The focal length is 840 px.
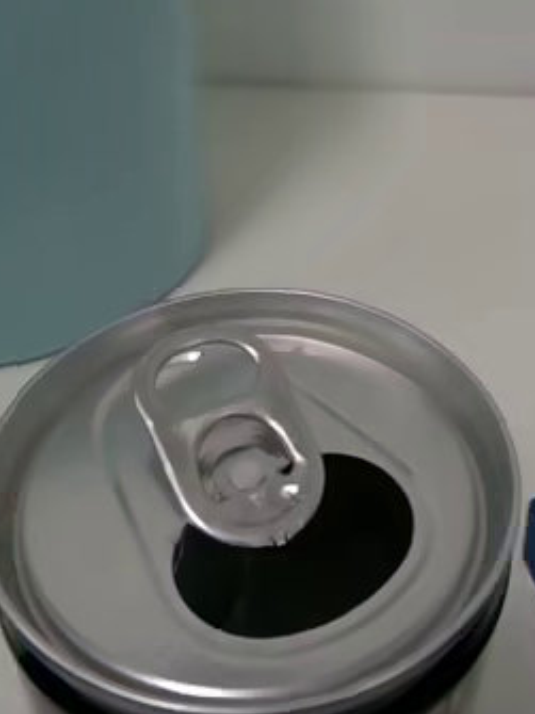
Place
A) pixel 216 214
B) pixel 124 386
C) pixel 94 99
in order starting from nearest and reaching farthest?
pixel 124 386 → pixel 94 99 → pixel 216 214

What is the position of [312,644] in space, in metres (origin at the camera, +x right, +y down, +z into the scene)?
(0.004, 0.024, 0.072)

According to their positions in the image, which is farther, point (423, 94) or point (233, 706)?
point (423, 94)

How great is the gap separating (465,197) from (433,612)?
258 millimetres

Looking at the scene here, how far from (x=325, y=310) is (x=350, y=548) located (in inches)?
1.30

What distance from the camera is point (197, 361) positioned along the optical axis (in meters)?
0.10

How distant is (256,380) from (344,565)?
0.080 ft

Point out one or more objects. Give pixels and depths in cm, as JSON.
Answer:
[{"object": "upright can", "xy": [246, 565], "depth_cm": 7.9}]

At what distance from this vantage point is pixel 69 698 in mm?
73

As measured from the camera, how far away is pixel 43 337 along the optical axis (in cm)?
24.6

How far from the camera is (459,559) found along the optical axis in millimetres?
79

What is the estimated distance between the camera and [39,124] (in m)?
0.21

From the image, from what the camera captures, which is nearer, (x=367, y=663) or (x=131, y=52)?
(x=367, y=663)

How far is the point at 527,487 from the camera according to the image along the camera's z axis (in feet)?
0.69

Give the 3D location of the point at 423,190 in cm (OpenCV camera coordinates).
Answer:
(5.9, -6.4, 31.7)

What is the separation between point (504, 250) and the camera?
0.936 feet

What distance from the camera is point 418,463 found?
87 millimetres
